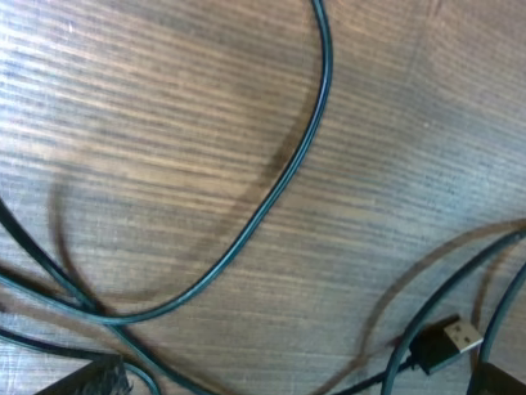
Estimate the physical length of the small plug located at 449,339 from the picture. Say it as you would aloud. Three centimetres
